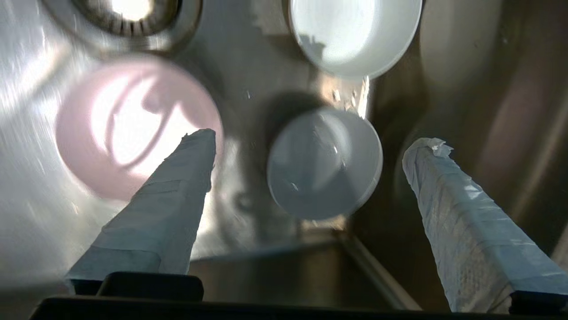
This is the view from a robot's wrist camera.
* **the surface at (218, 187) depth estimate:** 12 inches.
